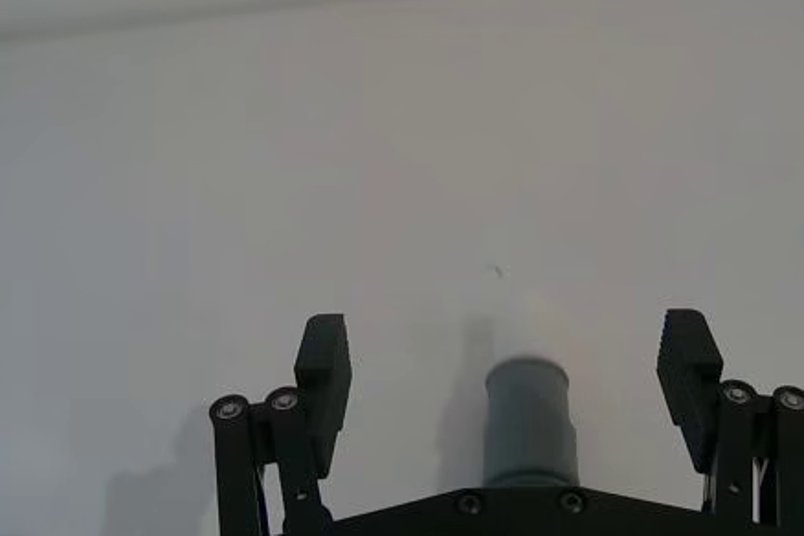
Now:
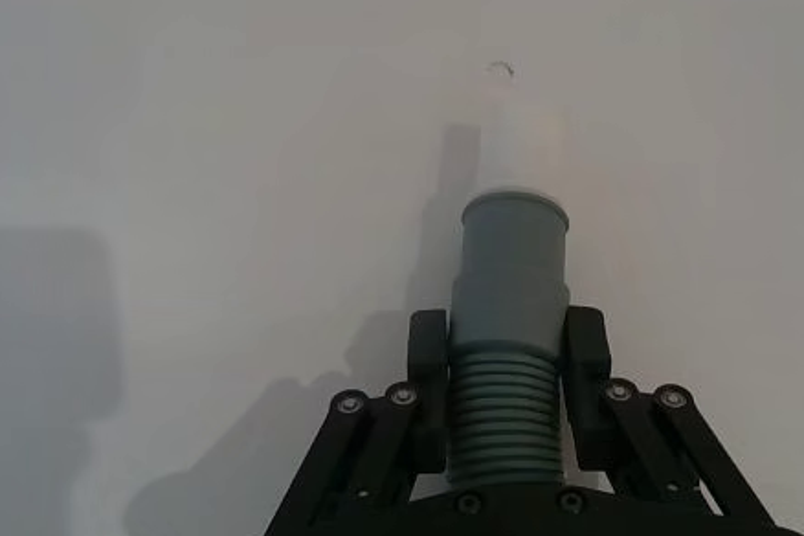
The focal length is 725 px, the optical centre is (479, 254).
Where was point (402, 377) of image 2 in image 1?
hidden
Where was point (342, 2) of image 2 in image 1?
[356, 227]
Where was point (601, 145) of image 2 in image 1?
[569, 314]
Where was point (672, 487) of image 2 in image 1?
on the gripper
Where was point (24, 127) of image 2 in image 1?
[116, 342]
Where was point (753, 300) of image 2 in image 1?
hidden
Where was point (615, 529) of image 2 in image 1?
on the gripper
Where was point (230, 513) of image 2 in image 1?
out of view
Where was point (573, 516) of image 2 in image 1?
on the gripper
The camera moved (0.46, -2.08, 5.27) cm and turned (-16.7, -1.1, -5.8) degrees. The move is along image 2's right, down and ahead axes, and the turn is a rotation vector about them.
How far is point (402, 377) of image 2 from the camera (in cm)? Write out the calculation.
Same point in image 1: hidden, so can't triangulate
Depth by eye ~ 18.4 cm
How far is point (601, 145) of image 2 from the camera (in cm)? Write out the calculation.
Same point in image 1: (569, 314)
Lens distortion: small
Corrected for the turn = (569, 314) rotated by (16.7, 1.1, 5.8) degrees = (589, 110)
Disparity in y = 110 - 145 = -35 px
Pixels from centre = 110 - 254 = -144 px
Depth = (focal length * move down - pixels from centre * move ahead) / disparity = (725 * (-2.08) - (-144) * 5.27) / (-35) = (-1508 - (-758.88)) / (-35) = -749.12 / (-35) = 21.4 cm
